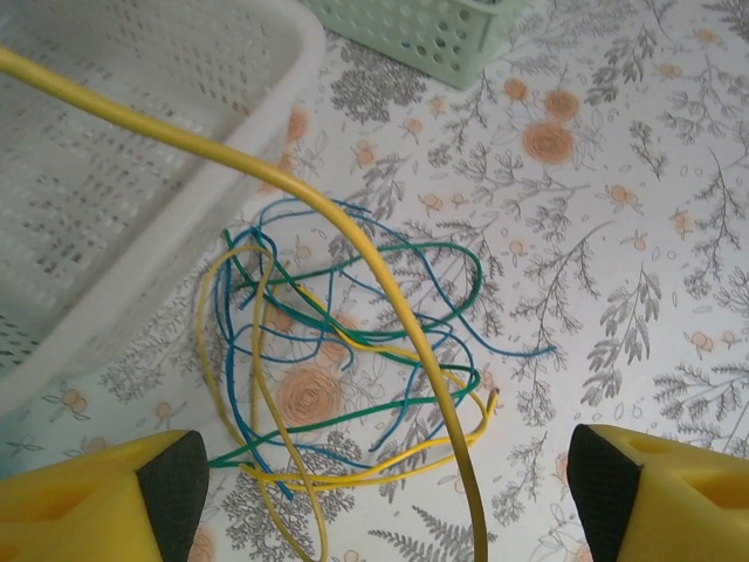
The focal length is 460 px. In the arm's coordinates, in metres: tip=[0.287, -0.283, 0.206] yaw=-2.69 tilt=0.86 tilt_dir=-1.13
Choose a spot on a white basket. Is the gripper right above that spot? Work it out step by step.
White basket: at (110, 211)
Going straight down, the gripper lands at: (381, 468)
Gap right in the picture ≈ -0.189 m
Gap up in the picture ≈ 0.168 m
Picture right, in the arm's axes = (cos(yaw), sin(yaw)) = (cos(-2.69), sin(-2.69)) = (-0.900, -0.436)
Picture up, in the arm's axes = (-sin(yaw), cos(yaw)) = (0.436, -0.900)
Move = gap right · picture right + gap up · picture up = -0.189 · (-0.900, -0.436) + 0.168 · (0.436, -0.900) = (0.243, -0.069) m
New position = tip + move = (0.287, -0.283) + (0.243, -0.069) = (0.530, -0.352) m
Length of the move = √(0.243² + (-0.069)²) = 0.253 m
Lined up (within 0.02 m)? 0.253 ≥ 0.02, so no
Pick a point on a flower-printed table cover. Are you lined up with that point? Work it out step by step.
Flower-printed table cover: at (589, 166)
Going straight down, the gripper lands at: (381, 468)
Gap right in the picture ≈ 0.161 m
Gap up in the picture ≈ 0.210 m
Picture right, in the arm's axes = (cos(yaw), sin(yaw)) = (cos(-2.69), sin(-2.69)) = (-0.900, -0.436)
Picture up, in the arm's axes = (-sin(yaw), cos(yaw)) = (0.436, -0.900)
Move = gap right · picture right + gap up · picture up = 0.161 · (-0.900, -0.436) + 0.210 · (0.436, -0.900) = (-0.053, -0.259) m
New position = tip + move = (0.287, -0.283) + (-0.053, -0.259) = (0.234, -0.542) m
Length of the move = √((-0.053)² + (-0.259)²) = 0.264 m
Lined up (within 0.02 m)? 0.264 ≥ 0.02, so no
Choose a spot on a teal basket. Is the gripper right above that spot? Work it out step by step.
Teal basket: at (448, 40)
Going straight down, the gripper lands at: (381, 468)
Gap right in the picture ≈ 0.052 m
Gap up in the picture ≈ 0.285 m
Picture right, in the arm's axes = (cos(yaw), sin(yaw)) = (cos(-2.69), sin(-2.69)) = (-0.900, -0.436)
Picture up, in the arm's axes = (-sin(yaw), cos(yaw)) = (0.436, -0.900)
Move = gap right · picture right + gap up · picture up = 0.052 · (-0.900, -0.436) + 0.285 · (0.436, -0.900) = (0.077, -0.279) m
New position = tip + move = (0.287, -0.283) + (0.077, -0.279) = (0.364, -0.562) m
Length of the move = √(0.077² + (-0.279)²) = 0.289 m
Lined up (within 0.02 m)? 0.289 ≥ 0.02, so no
